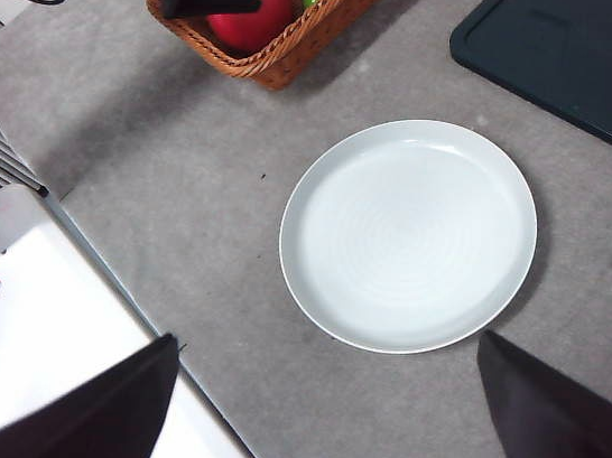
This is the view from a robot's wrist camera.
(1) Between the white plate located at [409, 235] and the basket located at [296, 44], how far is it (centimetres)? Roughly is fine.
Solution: 19
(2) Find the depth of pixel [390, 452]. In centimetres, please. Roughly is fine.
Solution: 32
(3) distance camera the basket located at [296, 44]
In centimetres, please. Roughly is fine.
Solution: 43
